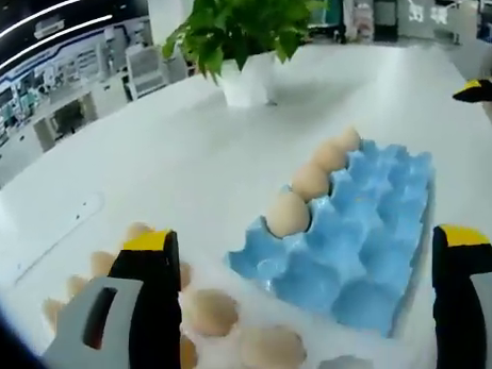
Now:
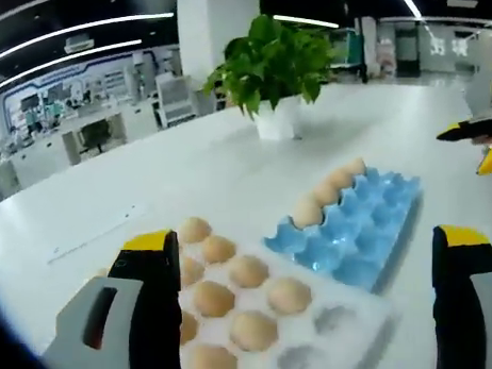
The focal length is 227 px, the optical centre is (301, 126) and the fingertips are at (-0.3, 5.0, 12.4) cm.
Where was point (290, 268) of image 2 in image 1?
[267, 307]
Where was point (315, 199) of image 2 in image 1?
[298, 190]
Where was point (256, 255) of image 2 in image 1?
[217, 287]
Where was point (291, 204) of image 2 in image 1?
[264, 195]
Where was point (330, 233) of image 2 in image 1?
[322, 241]
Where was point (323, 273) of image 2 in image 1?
[317, 313]
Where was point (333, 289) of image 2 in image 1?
[336, 339]
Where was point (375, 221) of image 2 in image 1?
[382, 219]
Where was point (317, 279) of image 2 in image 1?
[310, 321]
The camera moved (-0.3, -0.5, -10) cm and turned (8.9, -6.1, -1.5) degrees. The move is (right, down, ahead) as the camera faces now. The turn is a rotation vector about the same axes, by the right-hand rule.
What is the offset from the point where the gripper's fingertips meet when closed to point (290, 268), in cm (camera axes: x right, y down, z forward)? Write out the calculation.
In image 1: (267, 307)
Lens distortion: too large to triangulate
Depth by eye ≈ 20.2 cm
Right of the camera ≈ -1.2 cm
Down from the camera ≈ 14.8 cm
From the fingertips = (right, down, depth) − fingertips = (-1.2, 14.8, 20.2) − (-0.3, 5.0, 12.4) = (-0.9, 9.8, 7.8) cm
Between the fingers? no
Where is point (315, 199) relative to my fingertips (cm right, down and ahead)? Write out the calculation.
In image 1: (298, 190)
Lens distortion: small
Without the rotation = (298, 190) rotated by (-8.9, 6.1, 1.5) degrees = (321, 231)
Disparity in y = 231 − 199 = 32 px
Pixels from centre = 231 − 126 = 105 px
Depth = (focal length × move down − pixels from centre × move ahead) / disparity = (227 × (-0.5) − 105 × (-10)) / 32 = (-113.5 − (-1050)) / 32 = 936.5 / 32 = 29.3 cm
Right of the camera ≈ 1.9 cm
Down from the camera ≈ 9.7 cm
From the fingertips = (right, down, depth) − fingertips = (1.9, 9.7, 29.3) − (-0.3, 5.0, 12.4) = (2.2, 4.7, 16.9) cm
Between the fingers? no
